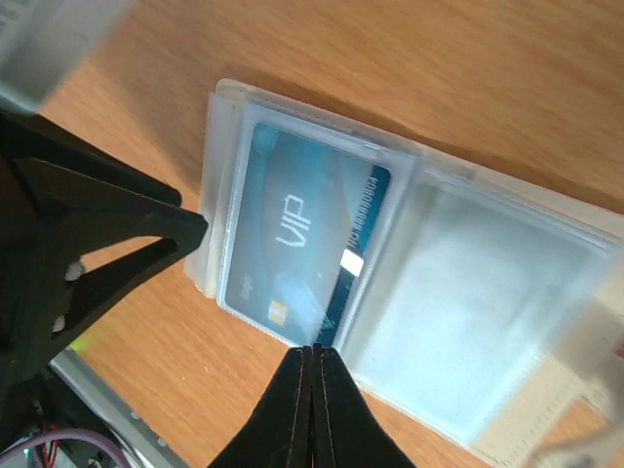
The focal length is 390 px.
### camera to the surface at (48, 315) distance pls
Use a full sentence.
The surface at (48, 315) appears at a camera distance of 10.8 centimetres.

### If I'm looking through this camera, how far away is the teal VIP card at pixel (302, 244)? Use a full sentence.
Along the camera's viewing axis, the teal VIP card at pixel (302, 244) is 14.7 centimetres out.

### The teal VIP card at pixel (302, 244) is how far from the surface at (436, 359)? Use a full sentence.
A straight line from the surface at (436, 359) to the teal VIP card at pixel (302, 244) would be 6.5 centimetres long.

